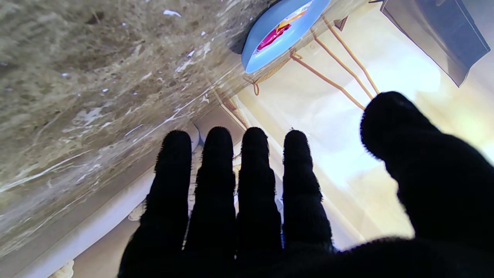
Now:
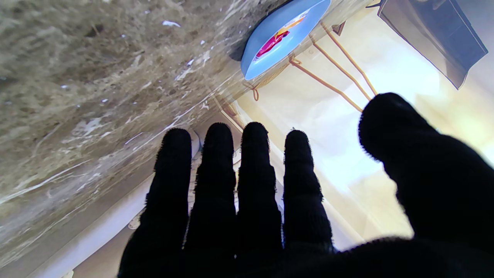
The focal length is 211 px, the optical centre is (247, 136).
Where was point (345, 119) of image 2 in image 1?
[346, 115]
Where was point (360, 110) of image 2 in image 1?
[361, 107]
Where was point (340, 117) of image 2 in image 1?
[340, 113]
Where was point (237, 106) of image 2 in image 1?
[238, 100]
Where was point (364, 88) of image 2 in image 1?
[364, 84]
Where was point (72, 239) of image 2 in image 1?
[72, 230]
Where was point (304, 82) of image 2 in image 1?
[305, 77]
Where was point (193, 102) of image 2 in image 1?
[194, 95]
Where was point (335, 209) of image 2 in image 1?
[333, 205]
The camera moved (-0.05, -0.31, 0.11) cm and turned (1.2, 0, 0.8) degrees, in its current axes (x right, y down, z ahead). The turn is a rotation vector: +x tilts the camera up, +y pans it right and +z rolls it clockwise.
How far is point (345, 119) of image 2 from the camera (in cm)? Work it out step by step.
Match in image 1: (346, 115)
Lens distortion: small
Without the rotation = (346, 115) rotated by (-1.2, 0, -0.8) degrees = (346, 118)
Parallax in x = 346 - 345 = 1 px, too small to triangulate
Estimated depth ≈ 58.2 cm
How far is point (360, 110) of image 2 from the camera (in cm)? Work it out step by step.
Match in image 1: (361, 107)
Lens distortion: small
Without the rotation = (361, 107) rotated by (-1.2, 0, -0.8) degrees = (360, 110)
Parallax in x = 360 - 360 = 0 px, too small to triangulate
Estimated depth ≈ 59.1 cm
